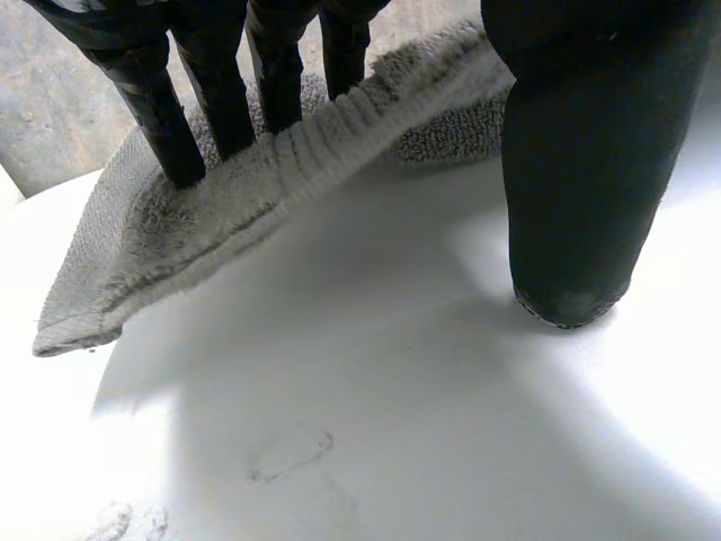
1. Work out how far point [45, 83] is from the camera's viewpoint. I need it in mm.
~521 mm.
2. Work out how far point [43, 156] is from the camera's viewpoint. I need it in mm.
~553 mm.
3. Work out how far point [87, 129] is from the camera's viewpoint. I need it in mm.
~551 mm.
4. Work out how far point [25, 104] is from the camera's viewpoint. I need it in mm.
~525 mm.
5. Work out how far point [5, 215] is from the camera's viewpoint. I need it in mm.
~478 mm.
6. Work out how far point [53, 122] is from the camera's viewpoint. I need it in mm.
~539 mm.
